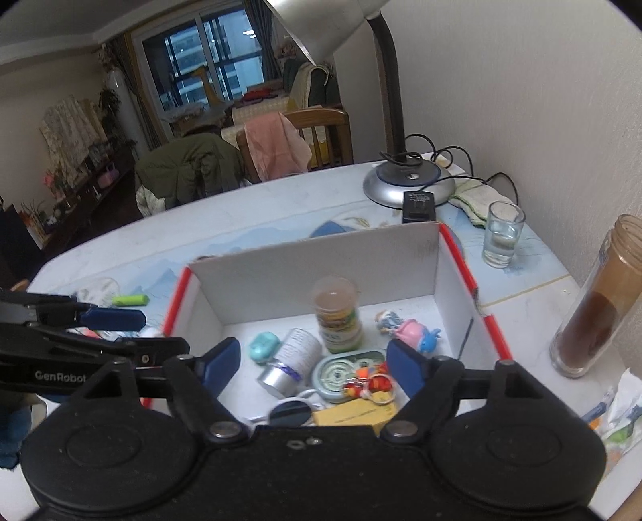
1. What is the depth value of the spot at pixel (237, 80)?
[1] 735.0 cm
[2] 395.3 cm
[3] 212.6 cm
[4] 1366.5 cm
[2] 395.3 cm
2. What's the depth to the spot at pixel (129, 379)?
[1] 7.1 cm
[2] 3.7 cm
[1] 7.1 cm
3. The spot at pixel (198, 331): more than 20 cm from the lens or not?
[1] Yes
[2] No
[1] Yes
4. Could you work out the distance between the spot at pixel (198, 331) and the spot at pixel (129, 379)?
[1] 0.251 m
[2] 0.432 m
[1] 0.251 m
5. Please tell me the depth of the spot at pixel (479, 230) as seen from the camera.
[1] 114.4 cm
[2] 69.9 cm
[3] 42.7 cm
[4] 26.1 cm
[3] 42.7 cm
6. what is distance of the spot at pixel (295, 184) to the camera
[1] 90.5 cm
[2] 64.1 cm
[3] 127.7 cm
[2] 64.1 cm
